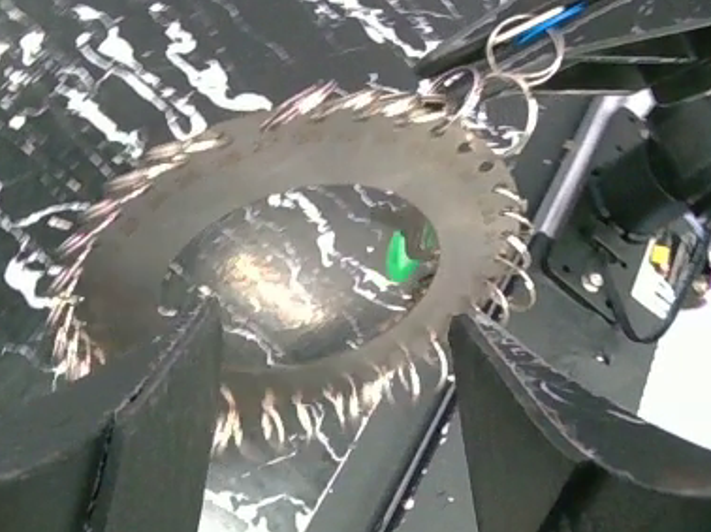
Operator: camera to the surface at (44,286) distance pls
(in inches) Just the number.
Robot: 14.7
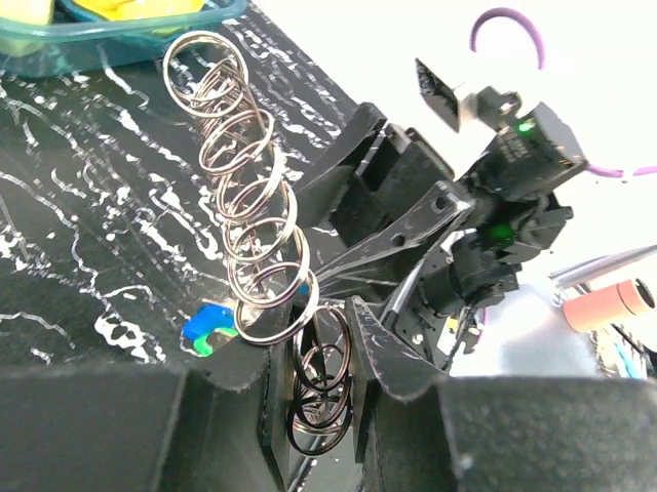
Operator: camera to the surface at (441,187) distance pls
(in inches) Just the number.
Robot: 9.1
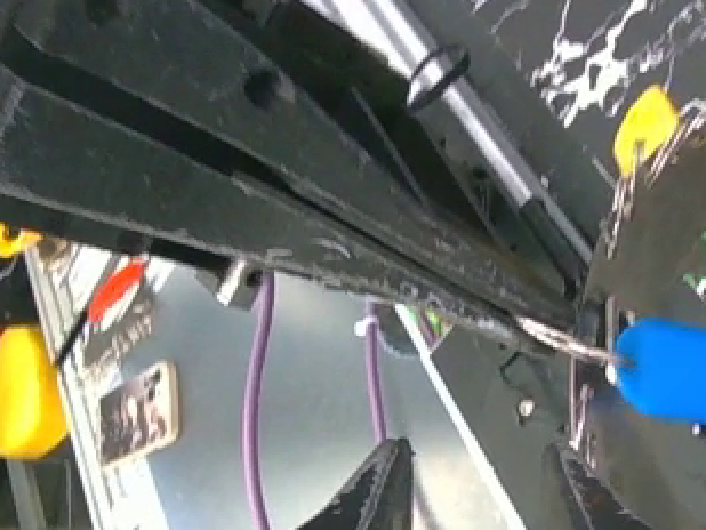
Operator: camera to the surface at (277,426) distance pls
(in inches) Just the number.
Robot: 27.4
